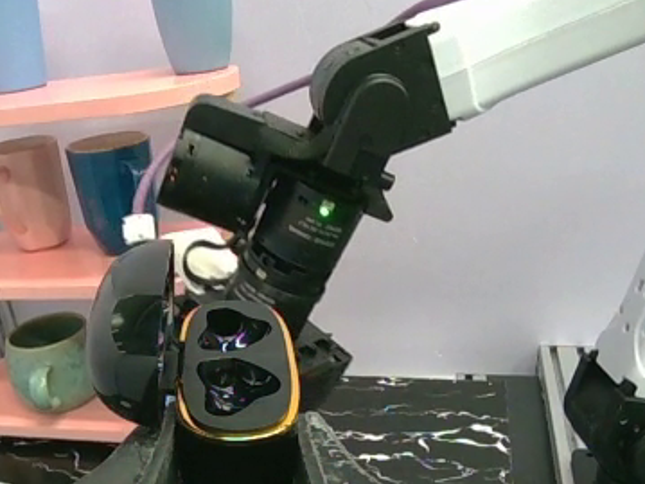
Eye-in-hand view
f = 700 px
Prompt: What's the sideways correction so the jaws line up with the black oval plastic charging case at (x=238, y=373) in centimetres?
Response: right by 0.1 centimetres

